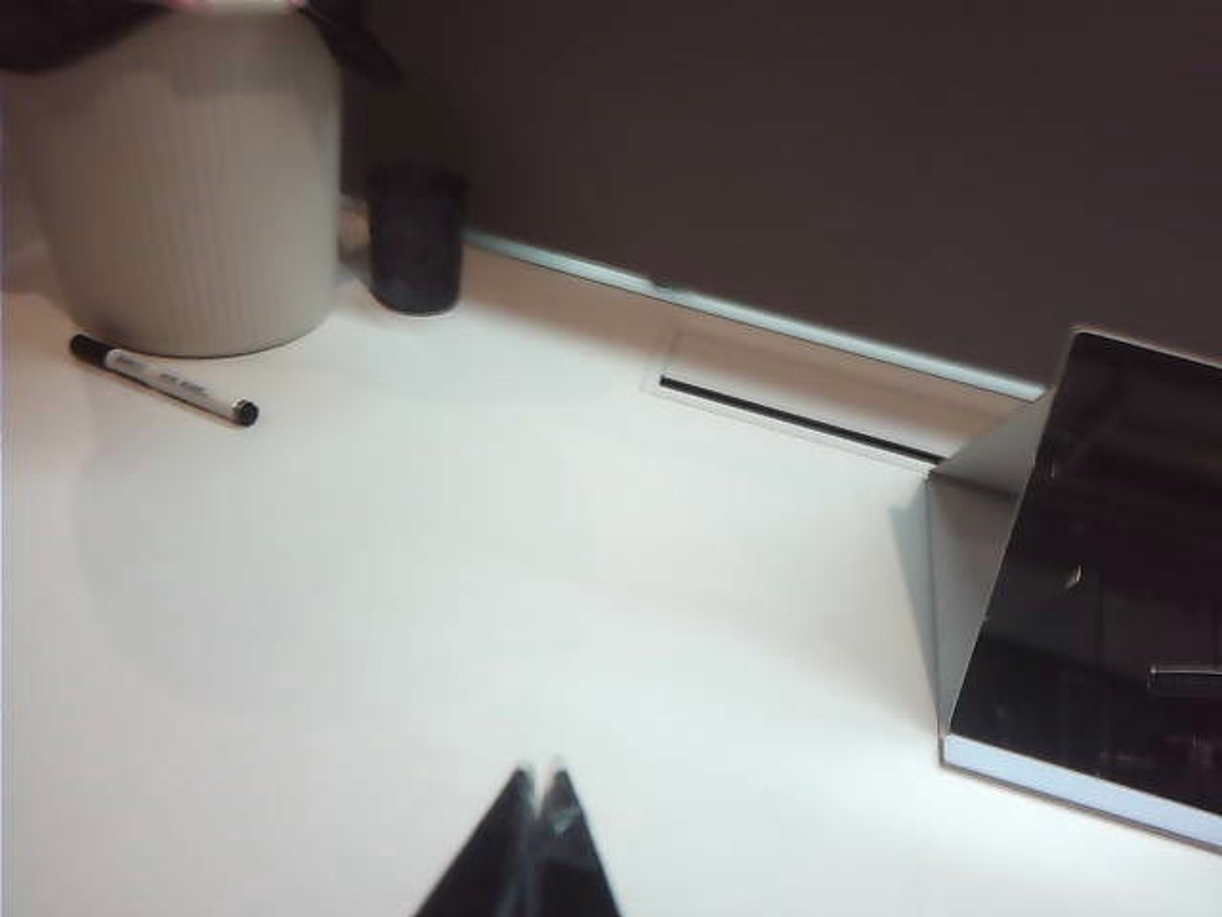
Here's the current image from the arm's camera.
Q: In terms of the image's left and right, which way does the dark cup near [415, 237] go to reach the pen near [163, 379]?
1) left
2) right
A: 1) left
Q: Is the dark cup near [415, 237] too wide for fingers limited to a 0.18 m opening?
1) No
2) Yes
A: 1) No
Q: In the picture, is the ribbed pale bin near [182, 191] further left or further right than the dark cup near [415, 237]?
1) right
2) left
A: 2) left
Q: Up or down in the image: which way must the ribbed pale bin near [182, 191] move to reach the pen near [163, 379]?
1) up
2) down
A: 2) down
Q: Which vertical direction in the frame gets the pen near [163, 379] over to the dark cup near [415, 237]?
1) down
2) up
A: 2) up
